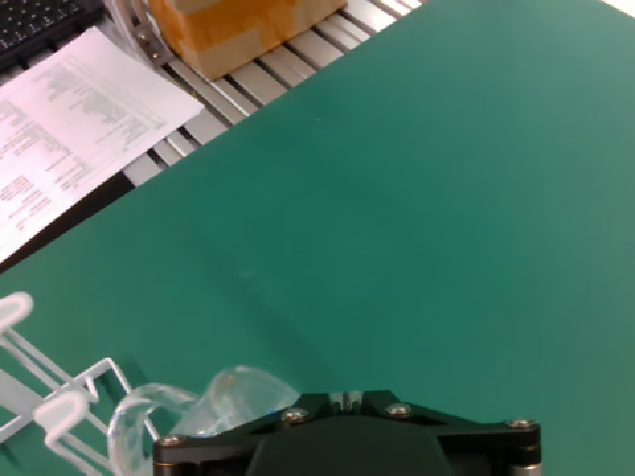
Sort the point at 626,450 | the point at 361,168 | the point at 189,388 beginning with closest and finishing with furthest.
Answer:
the point at 626,450 → the point at 189,388 → the point at 361,168

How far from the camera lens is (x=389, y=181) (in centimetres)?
55.8

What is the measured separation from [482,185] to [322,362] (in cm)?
21.9

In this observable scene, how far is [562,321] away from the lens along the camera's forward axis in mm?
457

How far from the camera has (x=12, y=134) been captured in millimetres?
669

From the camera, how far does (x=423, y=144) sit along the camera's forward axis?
0.577m

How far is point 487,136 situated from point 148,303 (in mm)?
348

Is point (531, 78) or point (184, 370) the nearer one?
point (184, 370)

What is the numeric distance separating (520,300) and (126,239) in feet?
1.166

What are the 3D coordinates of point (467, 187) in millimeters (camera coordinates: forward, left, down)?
(541, -138, -47)

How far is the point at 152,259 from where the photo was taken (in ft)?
1.798

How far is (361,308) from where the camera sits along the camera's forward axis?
490 mm

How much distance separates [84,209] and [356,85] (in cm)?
30.2

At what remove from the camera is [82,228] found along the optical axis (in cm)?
58.1

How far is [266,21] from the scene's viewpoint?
25.94 inches

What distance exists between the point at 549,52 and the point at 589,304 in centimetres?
29.5

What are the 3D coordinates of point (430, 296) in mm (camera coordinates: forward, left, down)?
(487, -93, 49)

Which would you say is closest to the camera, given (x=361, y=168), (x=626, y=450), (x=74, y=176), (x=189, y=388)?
(x=626, y=450)

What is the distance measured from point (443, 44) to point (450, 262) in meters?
0.277

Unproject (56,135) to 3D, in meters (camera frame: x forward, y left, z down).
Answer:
(0.658, 0.277, -0.109)

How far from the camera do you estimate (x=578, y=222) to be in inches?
19.83

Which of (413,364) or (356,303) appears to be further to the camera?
(356,303)

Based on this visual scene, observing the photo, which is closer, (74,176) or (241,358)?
(241,358)
